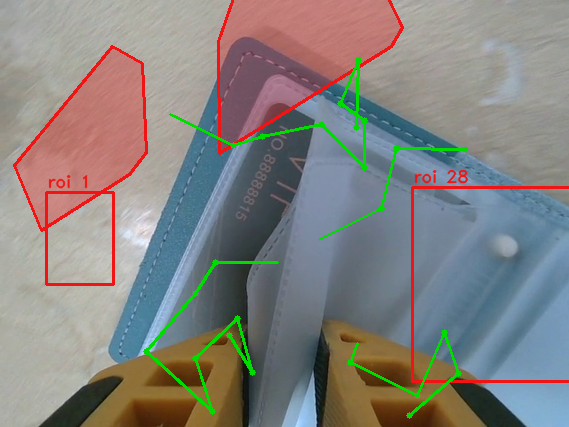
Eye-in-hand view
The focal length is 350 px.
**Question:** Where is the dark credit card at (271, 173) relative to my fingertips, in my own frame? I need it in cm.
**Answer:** About 0.4 centimetres left, 4.0 centimetres up and 1.8 centimetres forward.

